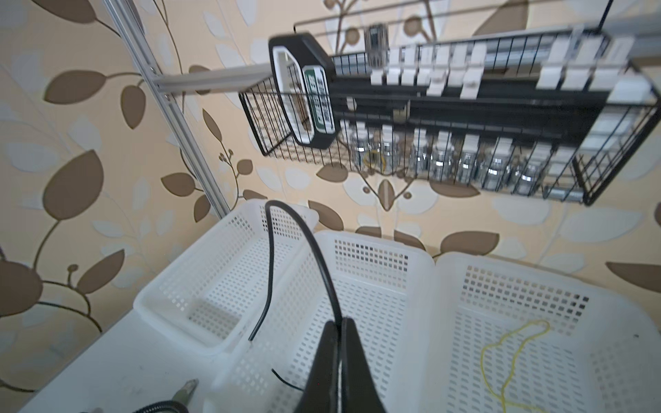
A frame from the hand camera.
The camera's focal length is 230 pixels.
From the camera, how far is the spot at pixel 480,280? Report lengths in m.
Roughly 0.412 metres.
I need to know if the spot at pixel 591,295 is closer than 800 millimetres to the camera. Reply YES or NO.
YES
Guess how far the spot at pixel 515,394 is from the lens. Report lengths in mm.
339 millimetres or so.
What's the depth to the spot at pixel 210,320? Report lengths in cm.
The camera is 51.0 centimetres from the spot at pixel 210,320.
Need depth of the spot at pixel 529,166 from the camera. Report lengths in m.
Approximately 0.201 metres.
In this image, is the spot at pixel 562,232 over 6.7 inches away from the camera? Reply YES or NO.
YES
